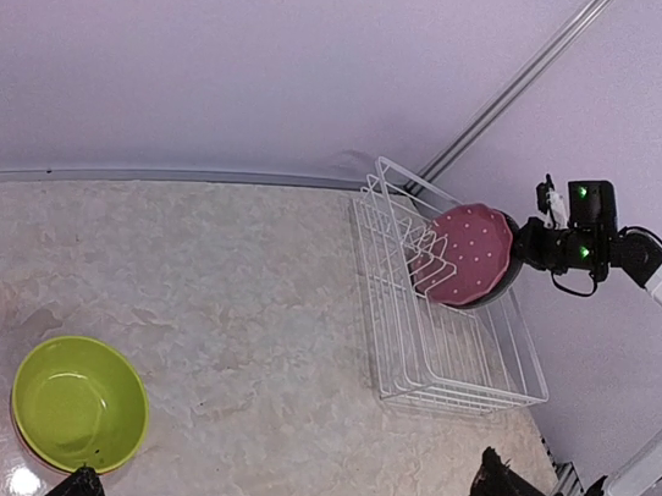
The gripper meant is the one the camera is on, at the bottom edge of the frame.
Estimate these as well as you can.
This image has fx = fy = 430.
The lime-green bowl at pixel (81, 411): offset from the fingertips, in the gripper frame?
17.3 cm to the left, 16.1 cm down, 18.6 cm forward
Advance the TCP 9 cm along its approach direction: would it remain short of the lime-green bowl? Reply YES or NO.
YES
